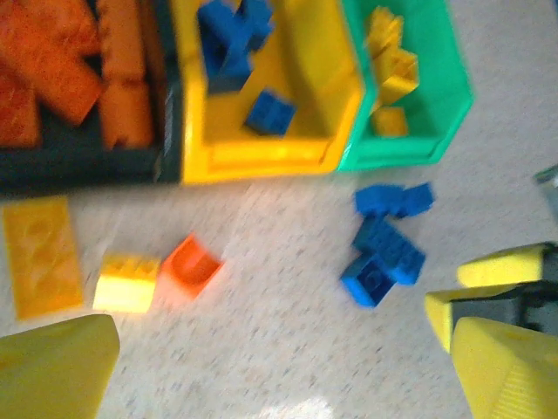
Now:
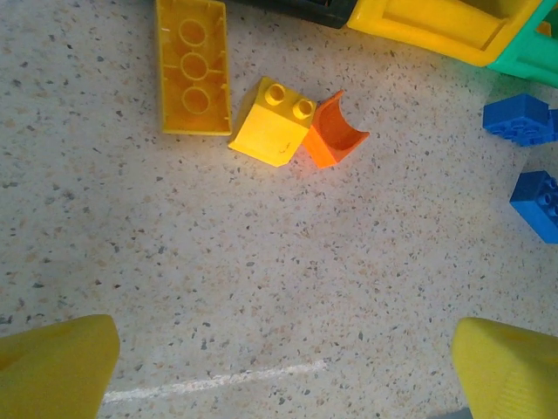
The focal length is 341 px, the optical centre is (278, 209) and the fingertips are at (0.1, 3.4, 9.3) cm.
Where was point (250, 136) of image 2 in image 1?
[107, 297]
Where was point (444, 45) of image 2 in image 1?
[284, 169]
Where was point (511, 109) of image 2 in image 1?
[366, 199]
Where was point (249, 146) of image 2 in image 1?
[110, 303]
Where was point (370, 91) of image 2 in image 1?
[233, 212]
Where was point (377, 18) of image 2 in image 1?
[206, 174]
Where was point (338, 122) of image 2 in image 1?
[200, 254]
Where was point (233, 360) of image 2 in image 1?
out of view
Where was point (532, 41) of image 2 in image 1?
[365, 145]
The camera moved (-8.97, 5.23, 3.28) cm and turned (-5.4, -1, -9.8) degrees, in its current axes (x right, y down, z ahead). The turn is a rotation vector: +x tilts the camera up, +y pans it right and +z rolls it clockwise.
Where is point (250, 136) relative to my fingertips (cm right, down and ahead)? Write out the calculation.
Same point in image 1: (107, 297)
Lens distortion: small
With the camera's turn undone = (107, 297) rotated by (5.4, 1, 9.8) degrees = (107, 234)
Parallax in x = 107 − 250 = -143 px
Pixels from centre = 107 − 278 = -171 px
Depth = (focal length × move right − pixels from centre × move ahead) / parallax = (341 × (-8.97) − (-171) × 3.28) / (-143) = (-3058.77 − (-560.88)) / (-143) = -2497.89 / (-143) = 17.5 cm
Right of the camera = (x − centre x) × depth / focal length = (250 − 278) × 17.5 / 341 = -1.4 cm
Down from the camera = (y − centre y) × depth / focal length = (136 − 209) × 17.5 / 341 = -3.7 cm
Offset = (right, down, depth) − fingertips = (-1.4, -3.7, 17.5) − (0.1, 3.4, 9.3) = (-1.5, -7.1, 8.2) cm
If I closed now, would that point be between the fingertips? no
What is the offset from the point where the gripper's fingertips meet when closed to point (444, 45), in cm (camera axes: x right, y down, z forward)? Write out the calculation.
Same point in image 1: (284, 169)
Lens distortion: small
With the camera's turn undone = (284, 169) rotated by (5.4, 1, 9.8) degrees = (300, 138)
Parallax in x = 300 − 444 = -144 px
Pixels from centre = 300 − 278 = 22 px
Depth = (focal length × move right − pixels from centre × move ahead) / parallax = (341 × (-8.97) − 22 × 3.28) / (-144) = (-3058.77 − 72.16) / (-144) = -3130.93 / (-144) = 21.7 cm
Right of the camera ≈ 10.7 cm
Down from the camera ≈ -10.5 cm
Offset = (right, down, depth) − fingertips = (10.7, -10.5, 21.7) − (0.1, 3.4, 9.3) = (10.6, -13.9, 12.4) cm
If I closed now, would that point be between the fingertips? no
